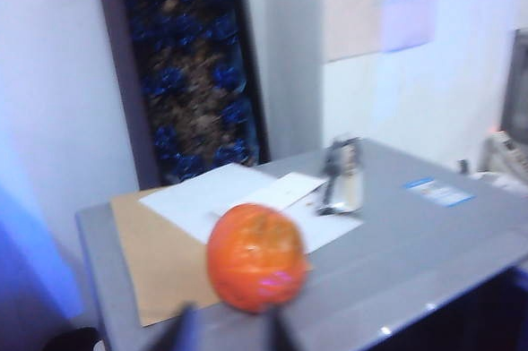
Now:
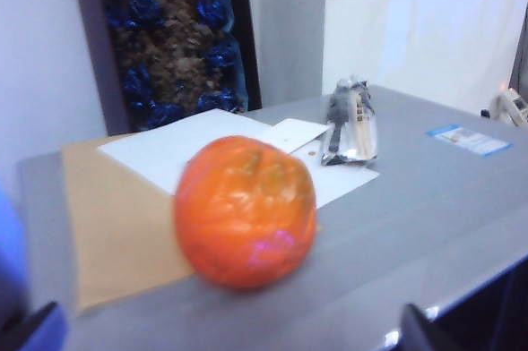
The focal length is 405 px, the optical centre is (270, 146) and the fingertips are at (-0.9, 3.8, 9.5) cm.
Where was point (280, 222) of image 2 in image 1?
[280, 266]
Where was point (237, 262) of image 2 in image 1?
[251, 293]
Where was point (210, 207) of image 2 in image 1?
[232, 256]
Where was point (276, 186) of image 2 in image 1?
[277, 241]
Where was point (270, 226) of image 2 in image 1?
[273, 269]
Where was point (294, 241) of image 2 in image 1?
[289, 278]
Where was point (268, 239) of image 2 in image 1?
[272, 277]
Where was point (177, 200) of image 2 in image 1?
[208, 249]
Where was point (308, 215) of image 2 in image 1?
[299, 260]
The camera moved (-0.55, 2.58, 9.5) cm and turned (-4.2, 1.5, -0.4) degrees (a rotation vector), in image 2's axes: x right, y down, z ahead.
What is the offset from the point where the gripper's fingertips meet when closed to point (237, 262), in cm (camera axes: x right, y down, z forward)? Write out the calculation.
Match in image 1: (251, 293)
Lens distortion: small
Without the rotation = (251, 293) rotated by (4.2, -1.5, 0.4) degrees = (240, 260)
Disparity in x = 240 - 237 = 3 px, too small to triangulate
Estimated depth ≈ 18.3 cm
Right of the camera = (x - centre x) × depth / focal length = (237 - 270) × 18.3 / 405 = -1.5 cm
Down from the camera = (y - centre y) × depth / focal length = (262 - 146) × 18.3 / 405 = 5.2 cm
Offset = (right, down, depth) - fingertips = (-1.5, 5.2, 18.3) - (-0.9, 3.8, 9.5) = (-0.6, 1.4, 8.8) cm
Would the fingertips close on that exact spot? no
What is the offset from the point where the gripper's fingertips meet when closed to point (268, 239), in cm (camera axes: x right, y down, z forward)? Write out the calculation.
Match in image 1: (272, 277)
Lens distortion: small
Without the rotation = (272, 277) rotated by (4.2, -1.5, 0.4) degrees = (261, 245)
Disparity in x = 261 - 268 = -7 px, too small to triangulate
Estimated depth ≈ 18.3 cm
Right of the camera = (x - centre x) × depth / focal length = (268 - 270) × 18.3 / 405 = -0.1 cm
Down from the camera = (y - centre y) × depth / focal length = (239 - 146) × 18.3 / 405 = 4.2 cm
Offset = (right, down, depth) - fingertips = (-0.1, 4.2, 18.3) - (-0.9, 3.8, 9.5) = (0.8, 0.4, 8.8) cm
Would the fingertips close on that exact spot? no
